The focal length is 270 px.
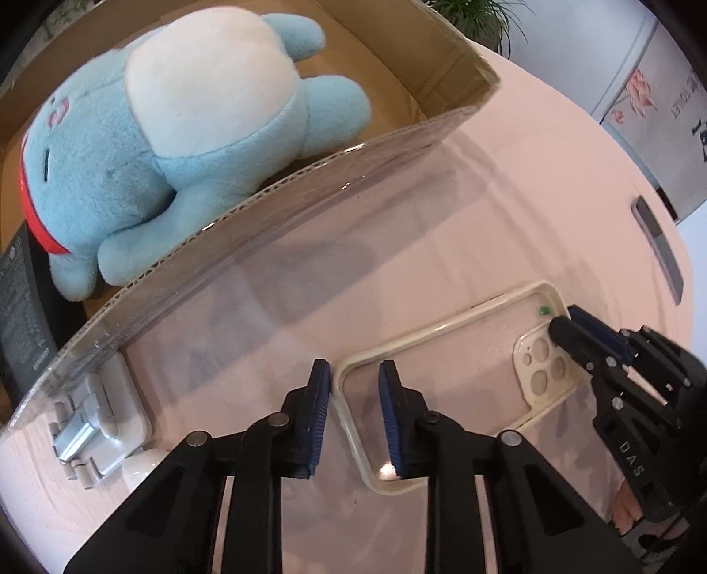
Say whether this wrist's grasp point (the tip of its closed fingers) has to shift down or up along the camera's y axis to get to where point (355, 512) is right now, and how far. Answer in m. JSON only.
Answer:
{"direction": "down", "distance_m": 0.091}

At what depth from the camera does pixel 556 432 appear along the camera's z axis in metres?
0.129

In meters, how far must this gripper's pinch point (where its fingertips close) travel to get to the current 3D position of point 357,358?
0.013

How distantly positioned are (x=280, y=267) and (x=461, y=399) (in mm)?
135

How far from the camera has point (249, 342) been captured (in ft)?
0.477

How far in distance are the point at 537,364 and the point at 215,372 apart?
0.204 meters

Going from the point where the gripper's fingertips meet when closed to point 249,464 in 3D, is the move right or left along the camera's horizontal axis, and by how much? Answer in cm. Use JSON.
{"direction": "left", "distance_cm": 2.6}

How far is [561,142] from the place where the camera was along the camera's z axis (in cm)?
23.0

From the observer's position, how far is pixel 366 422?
0.438 feet

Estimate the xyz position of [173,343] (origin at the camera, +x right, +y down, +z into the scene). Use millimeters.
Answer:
(-112, 34, 142)

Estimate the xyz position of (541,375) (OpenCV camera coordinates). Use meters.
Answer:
(0.129, 0.058, 0.142)

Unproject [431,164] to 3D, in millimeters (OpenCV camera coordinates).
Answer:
(66, -101, 195)

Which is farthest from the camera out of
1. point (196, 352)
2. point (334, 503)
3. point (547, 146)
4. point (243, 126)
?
point (547, 146)

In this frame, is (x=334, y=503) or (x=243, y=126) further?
(x=334, y=503)

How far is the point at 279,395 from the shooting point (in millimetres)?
136

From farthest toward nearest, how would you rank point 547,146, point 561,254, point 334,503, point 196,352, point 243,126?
point 547,146, point 561,254, point 196,352, point 334,503, point 243,126

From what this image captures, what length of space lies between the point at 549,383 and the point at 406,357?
108mm

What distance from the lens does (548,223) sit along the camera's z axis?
18.4 cm

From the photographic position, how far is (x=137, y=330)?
0.445ft

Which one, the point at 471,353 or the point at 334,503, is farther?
the point at 471,353

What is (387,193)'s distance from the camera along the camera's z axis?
0.600 feet

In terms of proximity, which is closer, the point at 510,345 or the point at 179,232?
the point at 179,232

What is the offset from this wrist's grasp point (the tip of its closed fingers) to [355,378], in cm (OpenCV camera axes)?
(0.3, 1.3, 1.1)

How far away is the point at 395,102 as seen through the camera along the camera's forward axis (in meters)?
0.196

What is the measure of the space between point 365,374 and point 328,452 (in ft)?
0.160

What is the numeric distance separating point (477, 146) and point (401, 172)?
9.4 cm

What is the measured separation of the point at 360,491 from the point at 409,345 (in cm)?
9.0
